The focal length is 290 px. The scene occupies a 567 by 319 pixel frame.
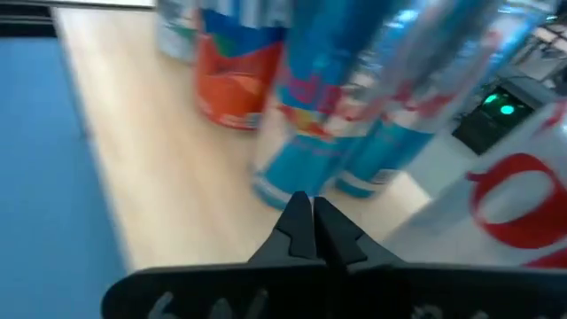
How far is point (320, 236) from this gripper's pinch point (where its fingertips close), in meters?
0.025

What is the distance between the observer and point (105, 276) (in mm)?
241

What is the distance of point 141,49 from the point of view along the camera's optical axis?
8.89 inches

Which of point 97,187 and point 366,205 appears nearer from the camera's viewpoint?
point 366,205

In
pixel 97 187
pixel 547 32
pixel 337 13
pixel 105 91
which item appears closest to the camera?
pixel 337 13

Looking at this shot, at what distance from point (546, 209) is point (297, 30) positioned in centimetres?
10.3

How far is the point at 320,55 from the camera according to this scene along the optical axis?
0.107m

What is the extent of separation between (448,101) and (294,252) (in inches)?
4.48

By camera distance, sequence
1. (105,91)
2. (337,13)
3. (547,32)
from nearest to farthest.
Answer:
(337,13) → (105,91) → (547,32)

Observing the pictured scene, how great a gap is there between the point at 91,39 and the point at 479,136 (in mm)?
2432

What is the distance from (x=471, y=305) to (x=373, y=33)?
9.0cm

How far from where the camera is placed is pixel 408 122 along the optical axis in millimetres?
148

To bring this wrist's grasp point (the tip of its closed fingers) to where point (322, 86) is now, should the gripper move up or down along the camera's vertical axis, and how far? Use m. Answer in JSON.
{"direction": "up", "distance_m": 0.048}

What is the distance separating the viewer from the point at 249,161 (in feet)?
0.588

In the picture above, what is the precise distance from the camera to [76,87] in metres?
0.185

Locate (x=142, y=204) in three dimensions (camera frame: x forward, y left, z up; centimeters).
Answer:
(14.2, 7.2, -2.2)

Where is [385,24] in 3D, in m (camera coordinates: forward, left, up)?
(0.099, -0.034, 0.047)

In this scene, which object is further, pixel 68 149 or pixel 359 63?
pixel 68 149

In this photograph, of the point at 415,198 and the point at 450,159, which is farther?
the point at 450,159

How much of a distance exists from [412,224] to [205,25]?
15.0 cm

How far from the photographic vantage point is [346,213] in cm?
17.6

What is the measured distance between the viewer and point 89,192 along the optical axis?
0.288m

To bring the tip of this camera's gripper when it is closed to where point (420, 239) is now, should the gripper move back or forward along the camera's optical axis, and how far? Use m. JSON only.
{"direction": "forward", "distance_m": 0.026}

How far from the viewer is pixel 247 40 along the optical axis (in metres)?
0.143

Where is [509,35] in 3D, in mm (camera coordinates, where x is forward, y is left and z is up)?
(112, -88, 49)

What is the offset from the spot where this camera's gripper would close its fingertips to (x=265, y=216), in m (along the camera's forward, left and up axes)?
(0.044, 0.022, -0.012)

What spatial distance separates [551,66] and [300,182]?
2.654 meters
